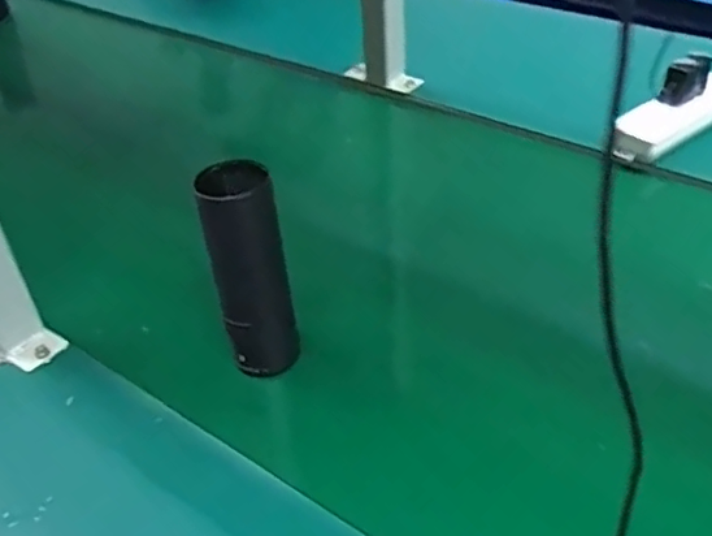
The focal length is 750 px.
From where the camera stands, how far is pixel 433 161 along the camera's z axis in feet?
3.056

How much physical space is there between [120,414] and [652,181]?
0.601 meters

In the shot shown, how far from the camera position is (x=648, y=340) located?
1.854 feet

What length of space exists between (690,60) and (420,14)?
31.2 cm

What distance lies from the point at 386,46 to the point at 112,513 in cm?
64.2

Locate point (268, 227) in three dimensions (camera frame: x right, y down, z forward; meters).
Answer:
(-0.061, -0.028, 0.520)

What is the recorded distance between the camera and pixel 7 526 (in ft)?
1.579

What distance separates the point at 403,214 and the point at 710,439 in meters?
0.497

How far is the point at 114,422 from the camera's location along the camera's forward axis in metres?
0.519

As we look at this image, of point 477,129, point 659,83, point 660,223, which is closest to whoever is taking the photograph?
point 660,223

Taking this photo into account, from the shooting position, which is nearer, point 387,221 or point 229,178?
point 229,178

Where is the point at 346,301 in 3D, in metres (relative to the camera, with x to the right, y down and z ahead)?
(-0.013, 0.043, 0.975)

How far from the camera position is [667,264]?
62.7 cm

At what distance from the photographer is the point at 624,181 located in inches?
31.26

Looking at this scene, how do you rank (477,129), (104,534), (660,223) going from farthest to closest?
(477,129) → (660,223) → (104,534)

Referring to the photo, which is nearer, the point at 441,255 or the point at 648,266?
the point at 648,266

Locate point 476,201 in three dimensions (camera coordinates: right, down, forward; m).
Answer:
(0.152, -0.085, 0.952)

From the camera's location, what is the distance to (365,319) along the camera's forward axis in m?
0.977

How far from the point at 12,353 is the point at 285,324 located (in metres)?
0.210

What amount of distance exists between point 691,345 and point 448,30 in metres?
0.525

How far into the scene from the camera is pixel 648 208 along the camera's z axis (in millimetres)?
750

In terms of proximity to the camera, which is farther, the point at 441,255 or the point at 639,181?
the point at 441,255

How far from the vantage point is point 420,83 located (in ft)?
3.145
